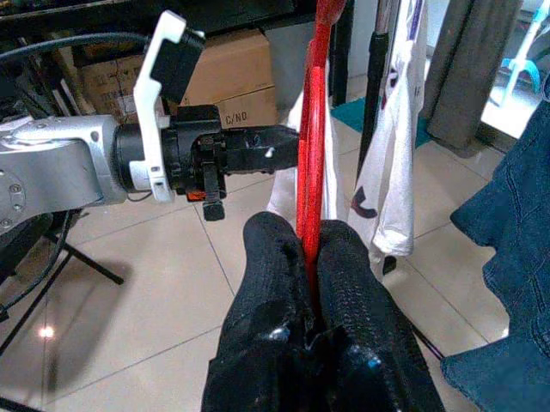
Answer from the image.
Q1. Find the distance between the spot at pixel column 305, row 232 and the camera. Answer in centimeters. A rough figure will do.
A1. 8

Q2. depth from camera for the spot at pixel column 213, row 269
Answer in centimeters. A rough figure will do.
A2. 107

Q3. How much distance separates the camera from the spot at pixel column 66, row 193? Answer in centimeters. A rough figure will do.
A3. 23

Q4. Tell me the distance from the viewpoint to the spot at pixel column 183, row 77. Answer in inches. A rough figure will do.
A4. 9

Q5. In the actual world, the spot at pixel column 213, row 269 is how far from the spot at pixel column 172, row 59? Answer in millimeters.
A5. 919

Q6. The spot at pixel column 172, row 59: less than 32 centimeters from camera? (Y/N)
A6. Y

